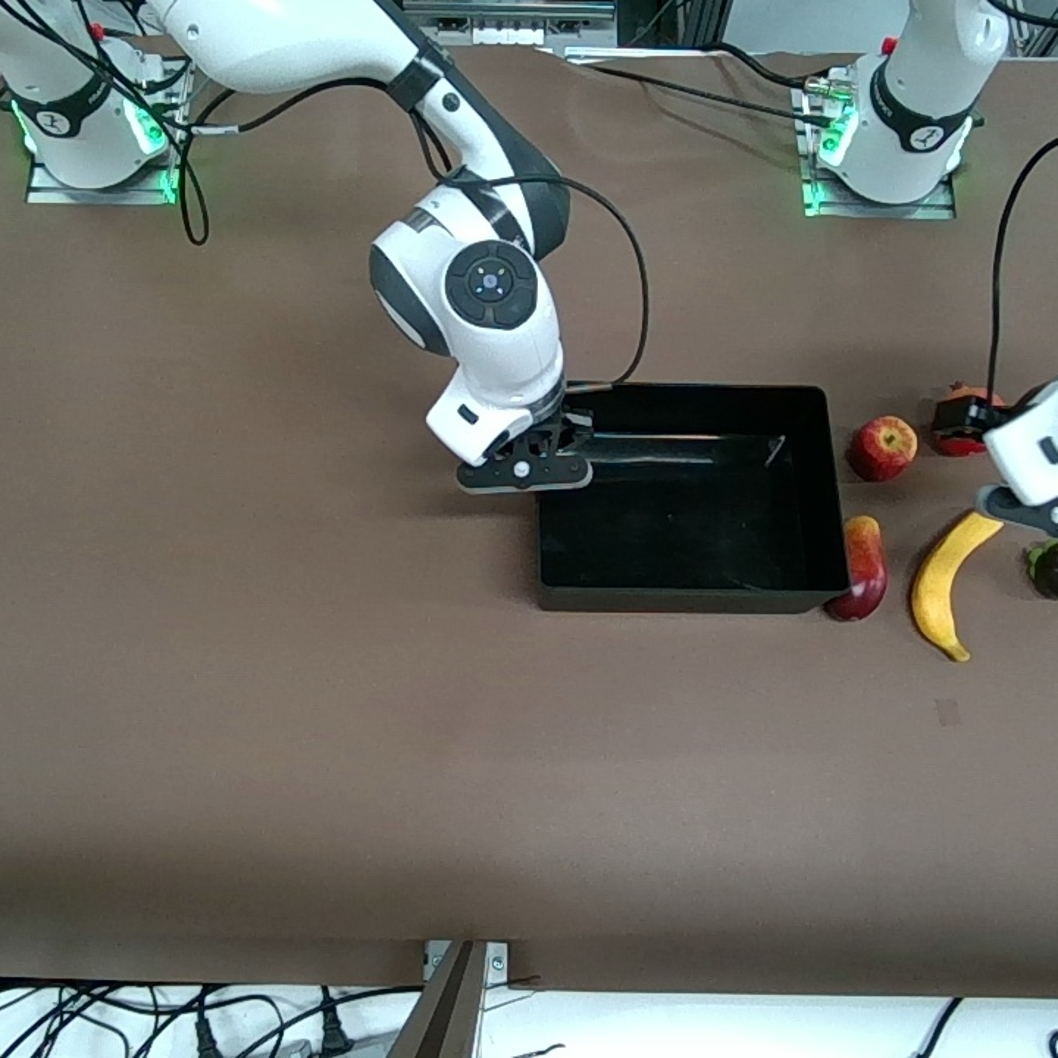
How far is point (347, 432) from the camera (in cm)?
115.2
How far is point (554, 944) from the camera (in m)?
0.96
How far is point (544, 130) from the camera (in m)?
1.27
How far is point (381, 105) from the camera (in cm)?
129.3
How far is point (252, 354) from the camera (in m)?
1.19
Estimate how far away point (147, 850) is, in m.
1.00
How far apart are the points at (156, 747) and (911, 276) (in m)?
1.07
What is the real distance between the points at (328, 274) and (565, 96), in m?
0.40
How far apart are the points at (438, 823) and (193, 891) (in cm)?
26.0
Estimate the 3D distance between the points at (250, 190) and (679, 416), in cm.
64.1
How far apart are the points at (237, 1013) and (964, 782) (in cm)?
79.2
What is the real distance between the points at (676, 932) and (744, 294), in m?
0.76
